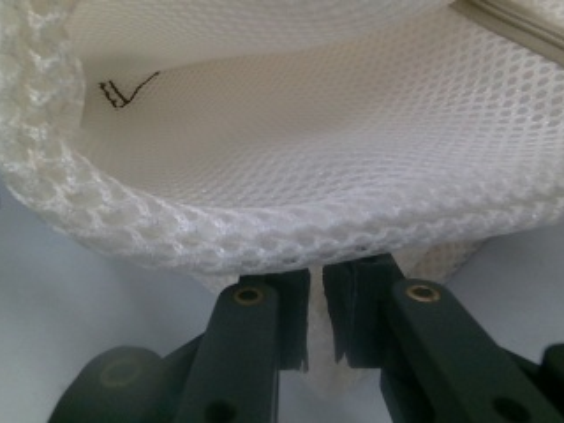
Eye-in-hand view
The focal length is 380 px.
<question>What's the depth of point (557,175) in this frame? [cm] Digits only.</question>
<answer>9.0</answer>
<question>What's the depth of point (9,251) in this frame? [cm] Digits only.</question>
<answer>19.4</answer>
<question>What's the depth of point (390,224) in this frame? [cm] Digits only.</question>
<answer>8.1</answer>
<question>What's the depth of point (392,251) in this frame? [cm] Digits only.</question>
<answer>8.5</answer>
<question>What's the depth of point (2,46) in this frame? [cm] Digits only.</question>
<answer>7.6</answer>
